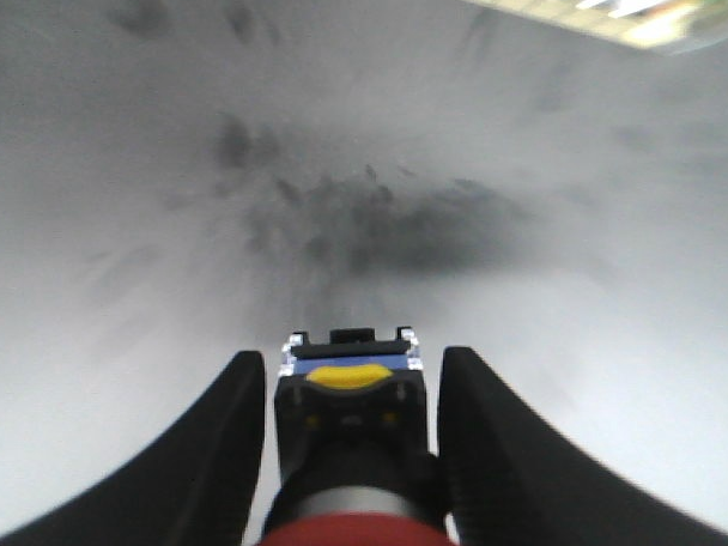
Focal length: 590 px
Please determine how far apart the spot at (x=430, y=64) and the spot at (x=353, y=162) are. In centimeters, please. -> 4 centimetres
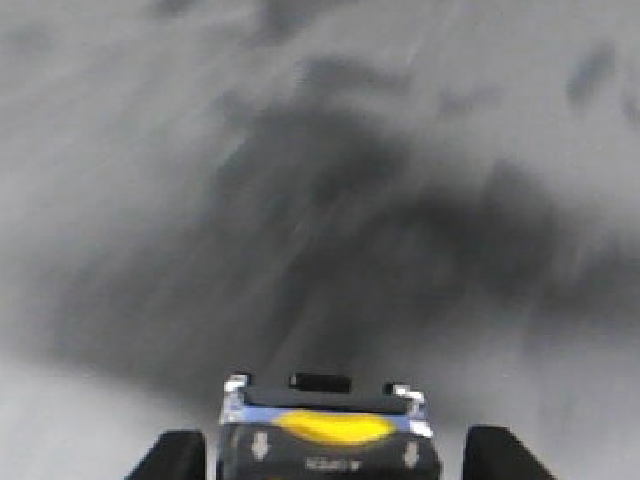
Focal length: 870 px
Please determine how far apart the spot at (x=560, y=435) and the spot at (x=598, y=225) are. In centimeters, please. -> 5 centimetres
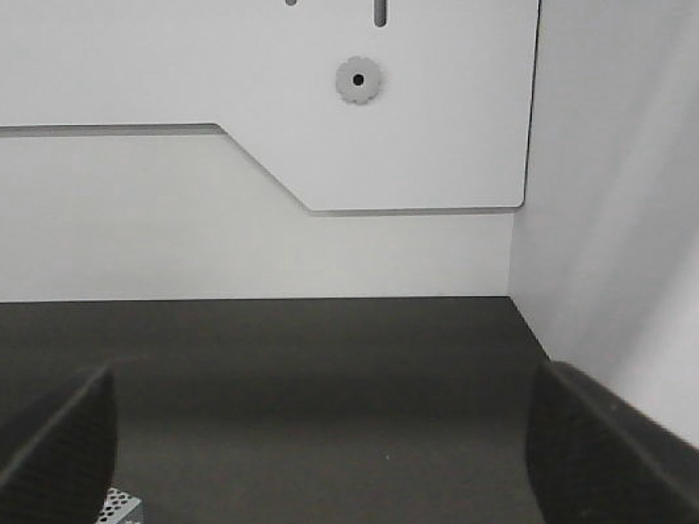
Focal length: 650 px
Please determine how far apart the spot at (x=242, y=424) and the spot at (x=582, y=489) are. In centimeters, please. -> 53 centimetres
